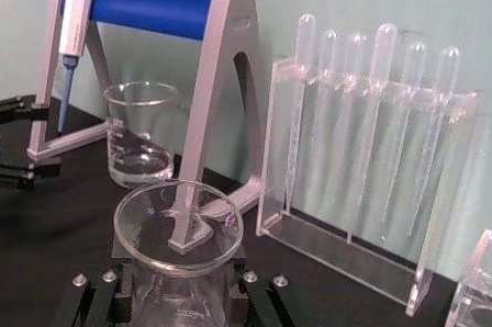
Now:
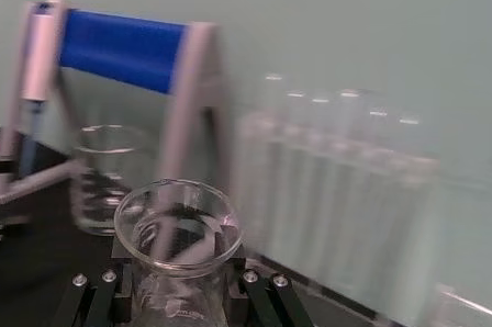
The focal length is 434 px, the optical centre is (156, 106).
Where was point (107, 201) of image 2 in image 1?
[140, 157]
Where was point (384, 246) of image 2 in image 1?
[424, 193]
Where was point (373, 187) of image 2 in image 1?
[413, 131]
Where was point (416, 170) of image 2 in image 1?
[459, 105]
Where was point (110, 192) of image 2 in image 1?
[143, 149]
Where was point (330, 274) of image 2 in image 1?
[366, 225]
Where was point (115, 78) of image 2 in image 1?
[147, 28]
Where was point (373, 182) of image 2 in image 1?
[413, 127]
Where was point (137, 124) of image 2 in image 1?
[170, 82]
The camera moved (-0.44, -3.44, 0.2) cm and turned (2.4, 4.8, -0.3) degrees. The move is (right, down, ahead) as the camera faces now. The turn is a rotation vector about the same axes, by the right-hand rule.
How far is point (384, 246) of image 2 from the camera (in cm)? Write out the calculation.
In image 1: (424, 193)
Lens distortion: small
With the camera's turn undone = (424, 193) rotated by (-2.4, -4.8, 0.3) degrees = (378, 209)
Shift in y = 209 - 246 = -37 px
Pixels from centre = 209 - 106 = 103 px
Depth = (focal length * move down - pixels from centre * move ahead) / shift = (434 * (-3.44) - 103 * 0.2) / (-37) = (-1492.96 - 20.6) / (-37) = -1513.56 / (-37) = 40.9 cm
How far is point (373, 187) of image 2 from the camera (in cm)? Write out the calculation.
In image 1: (413, 131)
Lens distortion: small
With the camera's turn undone = (413, 131) rotated by (-2.4, -4.8, 0.3) degrees = (367, 149)
Shift in y = 149 - 187 = -38 px
Pixels from centre = 149 - 106 = 43 px
Depth = (focal length * move down - pixels from centre * move ahead) / shift = (434 * (-3.44) - 43 * 0.2) / (-38) = (-1492.96 - 8.6) / (-38) = -1501.56 / (-38) = 39.5 cm
